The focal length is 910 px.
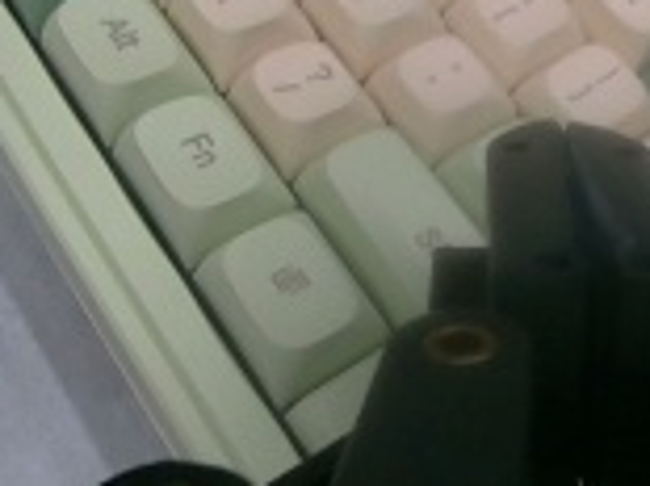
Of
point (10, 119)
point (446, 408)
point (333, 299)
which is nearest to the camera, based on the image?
point (446, 408)

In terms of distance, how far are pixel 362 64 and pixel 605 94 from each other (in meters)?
0.038

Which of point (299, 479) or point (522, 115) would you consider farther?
point (522, 115)

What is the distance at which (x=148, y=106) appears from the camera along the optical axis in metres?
0.136

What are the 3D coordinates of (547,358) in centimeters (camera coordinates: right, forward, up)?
(1.9, 7.8, -1.0)

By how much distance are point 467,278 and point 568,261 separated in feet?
0.037

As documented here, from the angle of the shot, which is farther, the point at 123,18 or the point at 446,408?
the point at 123,18

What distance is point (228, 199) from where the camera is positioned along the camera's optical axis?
12.8cm

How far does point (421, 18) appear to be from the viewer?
5.60 inches

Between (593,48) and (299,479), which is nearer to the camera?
(299,479)

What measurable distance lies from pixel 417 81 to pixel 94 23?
4.8cm

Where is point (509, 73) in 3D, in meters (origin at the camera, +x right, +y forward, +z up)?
(0.029, 0.141, 0.027)

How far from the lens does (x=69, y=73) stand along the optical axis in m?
0.141

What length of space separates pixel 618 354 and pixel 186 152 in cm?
7.4

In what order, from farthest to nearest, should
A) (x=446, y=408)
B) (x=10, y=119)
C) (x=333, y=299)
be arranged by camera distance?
(x=10, y=119) > (x=333, y=299) > (x=446, y=408)

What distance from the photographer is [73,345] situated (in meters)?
0.148

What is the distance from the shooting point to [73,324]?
5.88 inches

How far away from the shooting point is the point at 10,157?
14.1cm

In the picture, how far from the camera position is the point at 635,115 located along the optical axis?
0.134 meters

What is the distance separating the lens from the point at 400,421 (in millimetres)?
66

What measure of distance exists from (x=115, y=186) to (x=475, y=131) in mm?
52

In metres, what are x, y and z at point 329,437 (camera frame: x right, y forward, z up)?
(0.001, 0.117, -0.024)

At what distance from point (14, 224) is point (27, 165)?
0.020 m
